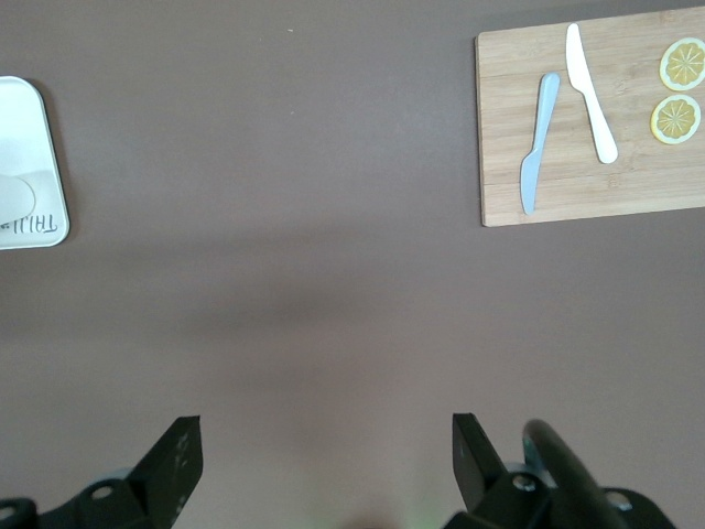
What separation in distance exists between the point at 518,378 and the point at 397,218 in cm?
29.6

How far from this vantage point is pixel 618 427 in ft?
2.083

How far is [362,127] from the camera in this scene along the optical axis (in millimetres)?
553

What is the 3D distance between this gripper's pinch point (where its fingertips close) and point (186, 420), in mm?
51

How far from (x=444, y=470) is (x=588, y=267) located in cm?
37.3

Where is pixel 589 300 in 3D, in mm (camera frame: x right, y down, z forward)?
(329, 48, 593)

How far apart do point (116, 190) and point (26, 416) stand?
39.3cm

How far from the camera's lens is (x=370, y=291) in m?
0.600

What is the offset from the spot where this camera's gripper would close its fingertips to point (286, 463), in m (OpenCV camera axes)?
(-0.096, 0.249, 0.501)

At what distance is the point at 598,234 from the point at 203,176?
1.771 feet

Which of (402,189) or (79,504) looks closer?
(79,504)

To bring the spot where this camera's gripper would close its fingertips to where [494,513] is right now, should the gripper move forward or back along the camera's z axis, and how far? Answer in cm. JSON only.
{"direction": "back", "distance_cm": 7.1}

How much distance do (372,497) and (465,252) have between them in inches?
16.34

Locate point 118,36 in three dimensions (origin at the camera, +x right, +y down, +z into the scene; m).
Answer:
(-0.301, -0.292, 0.537)

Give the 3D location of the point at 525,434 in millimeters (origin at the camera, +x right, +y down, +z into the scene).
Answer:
(57, 56, 140)

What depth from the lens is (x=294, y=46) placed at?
53.4cm

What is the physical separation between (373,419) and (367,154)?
1.269ft

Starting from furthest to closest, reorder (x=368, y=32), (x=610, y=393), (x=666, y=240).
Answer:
(x=610, y=393) → (x=666, y=240) → (x=368, y=32)

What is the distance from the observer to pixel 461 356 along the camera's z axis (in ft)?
2.025

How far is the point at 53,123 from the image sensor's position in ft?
1.845

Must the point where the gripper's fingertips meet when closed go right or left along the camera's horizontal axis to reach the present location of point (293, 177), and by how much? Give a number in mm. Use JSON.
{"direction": "left", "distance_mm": 71}

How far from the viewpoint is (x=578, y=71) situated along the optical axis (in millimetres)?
520

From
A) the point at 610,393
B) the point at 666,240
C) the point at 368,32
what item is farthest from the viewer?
the point at 610,393

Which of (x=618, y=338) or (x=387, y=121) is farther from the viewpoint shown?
(x=618, y=338)

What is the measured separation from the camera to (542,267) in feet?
1.920

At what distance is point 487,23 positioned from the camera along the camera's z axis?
522 millimetres

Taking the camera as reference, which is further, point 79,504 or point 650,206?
point 650,206
